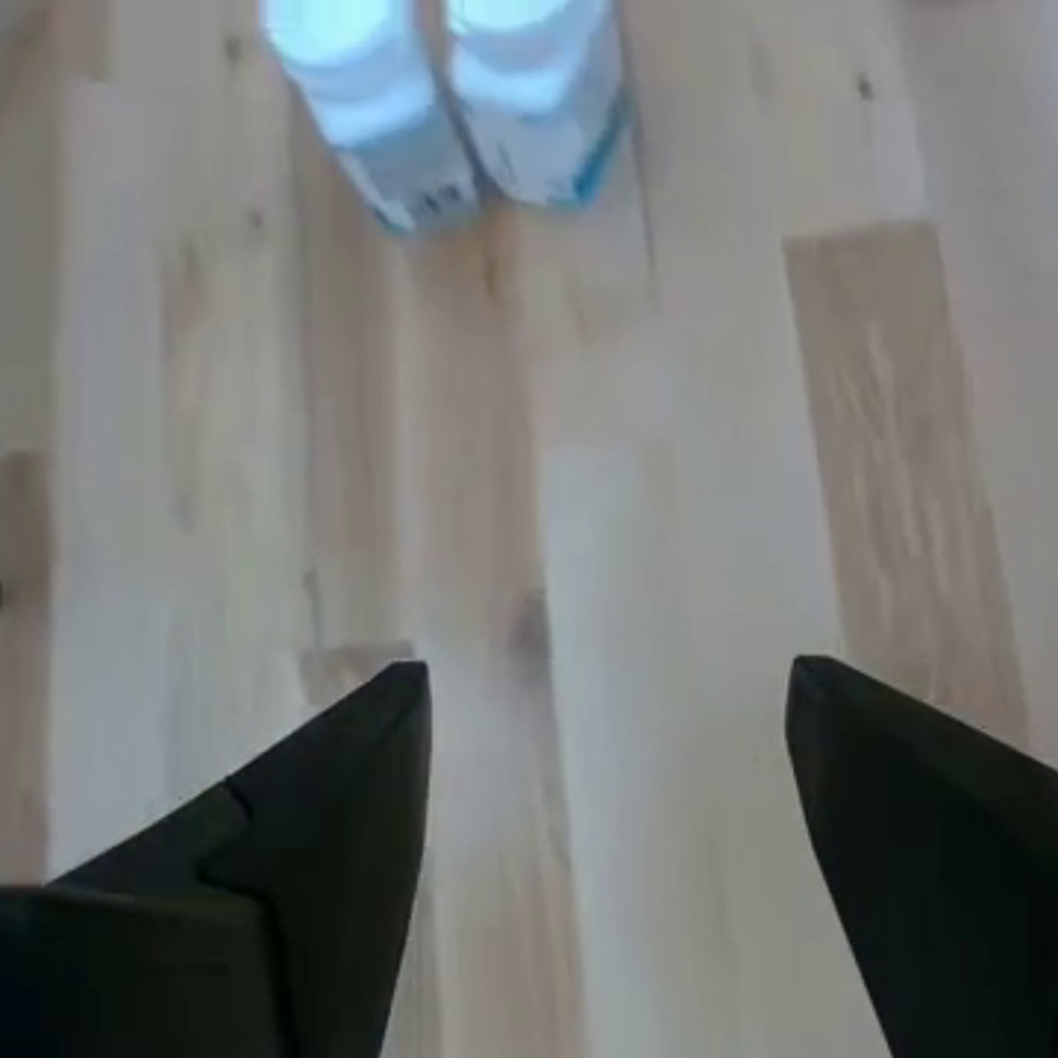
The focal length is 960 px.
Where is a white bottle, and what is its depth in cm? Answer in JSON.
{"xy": [345, 42], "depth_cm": 25.3}
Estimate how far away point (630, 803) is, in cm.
28.1
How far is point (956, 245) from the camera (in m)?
0.29
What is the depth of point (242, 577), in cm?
31.8
